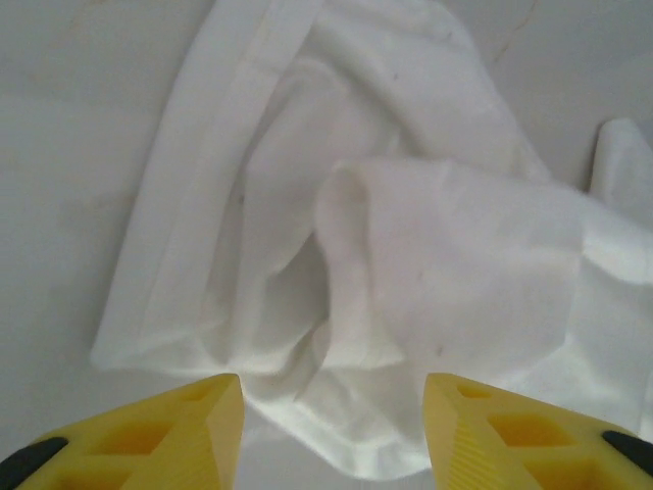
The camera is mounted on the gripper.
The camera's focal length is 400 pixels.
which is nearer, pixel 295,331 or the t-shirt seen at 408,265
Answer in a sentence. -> In this photo, of pixel 295,331 and the t-shirt seen at 408,265, the one closer to the camera is the t-shirt seen at 408,265.
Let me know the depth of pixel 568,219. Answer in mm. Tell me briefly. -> In camera coordinates, pixel 568,219 has a depth of 153mm.
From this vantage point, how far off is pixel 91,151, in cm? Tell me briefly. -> Pixel 91,151 appears at a camera distance of 15.1cm.
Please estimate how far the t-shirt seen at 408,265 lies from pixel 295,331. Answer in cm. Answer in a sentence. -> The distance separating the t-shirt seen at 408,265 and pixel 295,331 is roughly 7.0cm.
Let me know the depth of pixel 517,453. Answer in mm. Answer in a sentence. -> Seen from the camera, pixel 517,453 lies at a depth of 59mm.
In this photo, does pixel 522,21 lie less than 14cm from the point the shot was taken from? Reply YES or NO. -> NO
